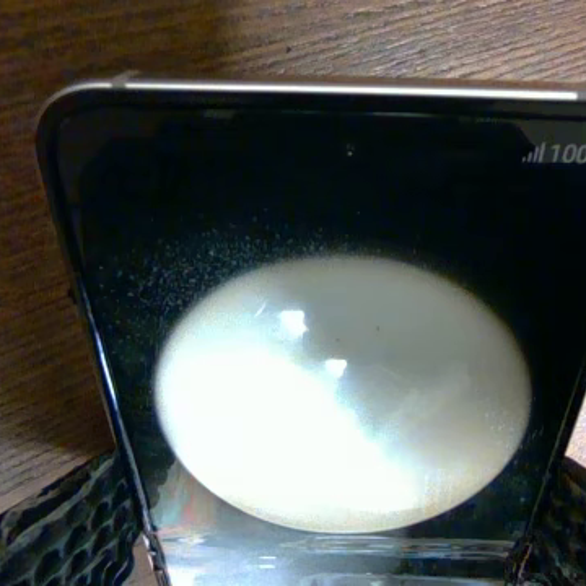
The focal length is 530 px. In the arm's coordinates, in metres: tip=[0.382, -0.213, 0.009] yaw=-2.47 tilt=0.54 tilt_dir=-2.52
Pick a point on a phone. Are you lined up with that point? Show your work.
Phone: pixel (349, 243)
Where the gripper would land: (342, 481)
Gap right in the image: about -0.003 m
Gap up in the image: about 0.049 m
Image right, in the arm's axes = (cos(yaw), sin(yaw)) = (cos(-2.47), sin(-2.47)) = (-0.783, -0.622)
Image up, in the arm's axes = (-sin(yaw), cos(yaw)) = (0.622, -0.783)
Move = gap right * image right + gap up * image up = -0.003 * (-0.783, -0.622) + 0.049 * (0.622, -0.783) = (0.033, -0.037) m
New position = tip + move = (0.382, -0.213) + (0.033, -0.037) = (0.415, -0.250) m
Length of the move = sqrt(0.033^2 + (-0.037)^2) = 0.050 m
Lined up (within 0.02 m)? 0.050 >= 0.02, so no
